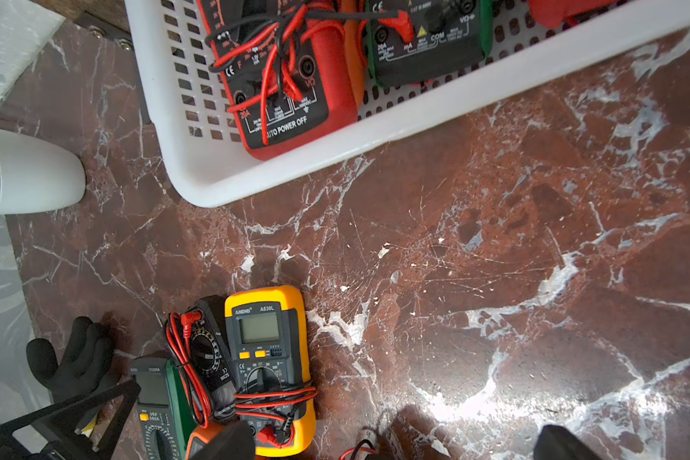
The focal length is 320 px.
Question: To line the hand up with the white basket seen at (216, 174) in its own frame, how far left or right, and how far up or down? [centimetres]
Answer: left 11.8 centimetres, up 4.0 centimetres

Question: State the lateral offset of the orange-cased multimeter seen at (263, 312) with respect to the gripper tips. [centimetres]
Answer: left 11.8 centimetres

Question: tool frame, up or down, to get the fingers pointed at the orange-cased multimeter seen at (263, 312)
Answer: down

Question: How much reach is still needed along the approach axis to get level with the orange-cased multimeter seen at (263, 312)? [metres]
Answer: around 0.171 metres

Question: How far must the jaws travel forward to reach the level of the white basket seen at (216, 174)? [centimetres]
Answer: around 14.7 centimetres

